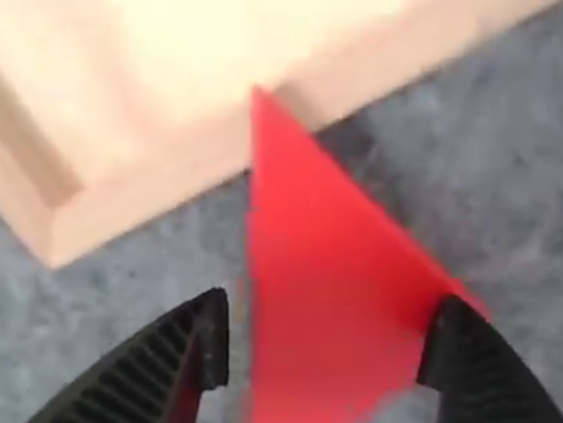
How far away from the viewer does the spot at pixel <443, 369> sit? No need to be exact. approx. 11 centimeters
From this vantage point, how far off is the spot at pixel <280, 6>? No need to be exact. approx. 11 centimeters
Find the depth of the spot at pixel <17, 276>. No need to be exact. approx. 13 centimeters
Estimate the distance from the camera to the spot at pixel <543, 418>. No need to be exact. approx. 9 centimeters
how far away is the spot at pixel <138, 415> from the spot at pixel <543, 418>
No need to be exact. approx. 6 centimeters
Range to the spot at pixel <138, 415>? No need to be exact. approx. 9 centimeters
